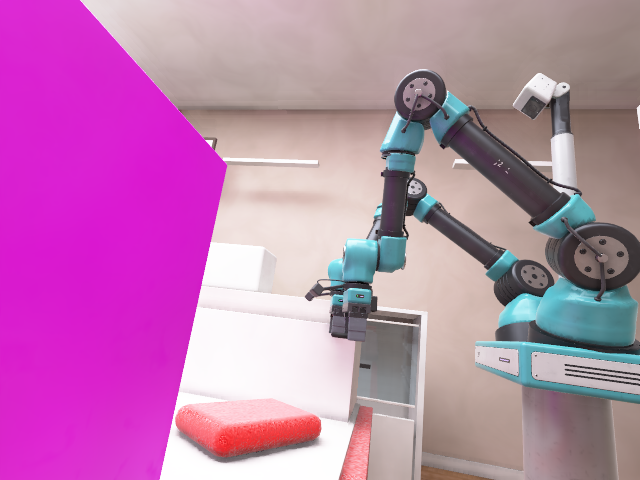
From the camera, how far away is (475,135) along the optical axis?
0.703 meters

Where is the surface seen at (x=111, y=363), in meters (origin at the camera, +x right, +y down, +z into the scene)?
(-0.176, 0.105, 0.284)

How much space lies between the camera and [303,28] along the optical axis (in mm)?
2347

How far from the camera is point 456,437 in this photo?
2.283m

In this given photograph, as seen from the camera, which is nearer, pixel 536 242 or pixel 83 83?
pixel 83 83

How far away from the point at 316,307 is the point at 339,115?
241.3cm

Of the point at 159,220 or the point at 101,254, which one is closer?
the point at 101,254

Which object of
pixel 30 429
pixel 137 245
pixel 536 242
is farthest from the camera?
pixel 536 242

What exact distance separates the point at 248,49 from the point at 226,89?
23.01 inches

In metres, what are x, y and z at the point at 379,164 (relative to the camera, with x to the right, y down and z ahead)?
(0.520, -0.659, 2.931)

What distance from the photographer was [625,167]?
2576 millimetres

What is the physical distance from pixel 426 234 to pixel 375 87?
1302 mm

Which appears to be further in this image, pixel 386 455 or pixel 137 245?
pixel 386 455

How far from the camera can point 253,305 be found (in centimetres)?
122.1

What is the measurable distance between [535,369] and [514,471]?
2.188 meters

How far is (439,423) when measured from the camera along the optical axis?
7.620 feet

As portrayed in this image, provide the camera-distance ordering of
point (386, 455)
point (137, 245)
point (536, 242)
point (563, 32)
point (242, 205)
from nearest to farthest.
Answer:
1. point (137, 245)
2. point (386, 455)
3. point (563, 32)
4. point (536, 242)
5. point (242, 205)

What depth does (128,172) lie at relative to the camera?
286 mm

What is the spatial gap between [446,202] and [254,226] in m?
1.640

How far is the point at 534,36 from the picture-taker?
2.186m

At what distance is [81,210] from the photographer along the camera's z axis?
0.245m

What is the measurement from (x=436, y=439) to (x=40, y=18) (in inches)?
108.42

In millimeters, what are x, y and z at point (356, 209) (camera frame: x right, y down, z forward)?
(310, -259, 2853)
